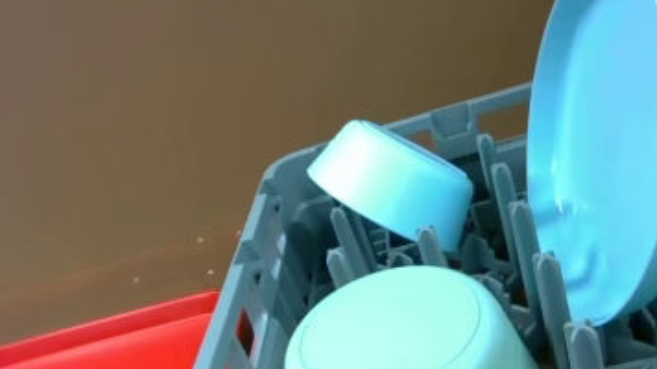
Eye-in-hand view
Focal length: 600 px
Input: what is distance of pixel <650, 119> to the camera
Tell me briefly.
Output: Along the camera's viewing axis, pixel <650, 119> is 28.4 centimeters out.
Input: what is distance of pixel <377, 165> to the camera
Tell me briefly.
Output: The camera depth at pixel <377, 165> is 37.9 centimeters.
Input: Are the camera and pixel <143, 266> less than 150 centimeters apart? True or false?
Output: True
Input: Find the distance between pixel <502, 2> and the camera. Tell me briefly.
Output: The distance from the camera to pixel <502, 2> is 56.5 centimeters.
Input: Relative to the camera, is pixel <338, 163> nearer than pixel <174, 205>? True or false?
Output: True
